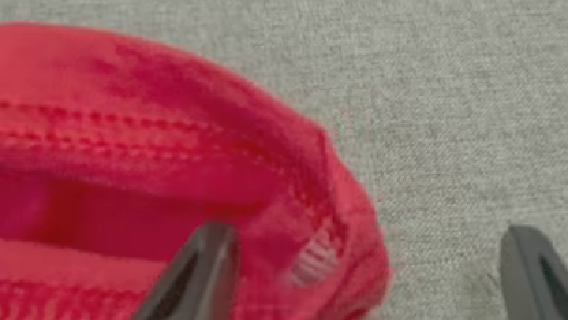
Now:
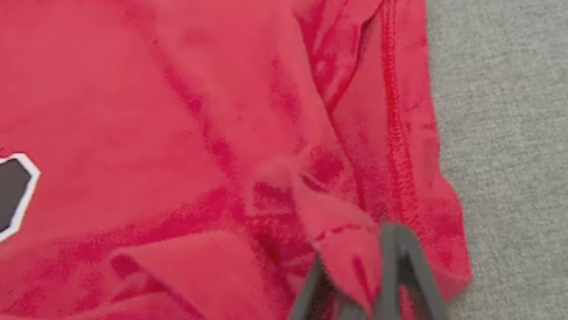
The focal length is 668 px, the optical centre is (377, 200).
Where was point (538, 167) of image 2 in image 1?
out of view
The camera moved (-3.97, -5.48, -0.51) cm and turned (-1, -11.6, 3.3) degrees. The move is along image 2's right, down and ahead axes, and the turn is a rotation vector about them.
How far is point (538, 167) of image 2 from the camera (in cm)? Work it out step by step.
Same point in image 1: out of view, so can't triangulate
Estimated depth ≈ 18.9 cm
